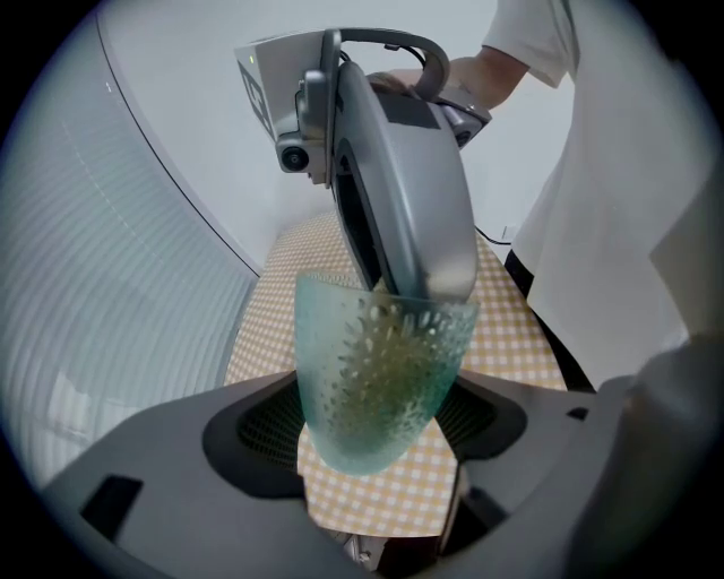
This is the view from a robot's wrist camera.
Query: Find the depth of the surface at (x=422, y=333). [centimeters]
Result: 4.2 centimeters
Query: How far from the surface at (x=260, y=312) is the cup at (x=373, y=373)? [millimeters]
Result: 424 millimeters
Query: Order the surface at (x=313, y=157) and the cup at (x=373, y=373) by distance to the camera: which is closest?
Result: The cup at (x=373, y=373)
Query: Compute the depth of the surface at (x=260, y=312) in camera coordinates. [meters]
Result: 0.381 meters
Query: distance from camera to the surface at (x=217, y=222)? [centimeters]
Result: 36.4 centimeters
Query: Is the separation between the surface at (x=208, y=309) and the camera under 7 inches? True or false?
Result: False
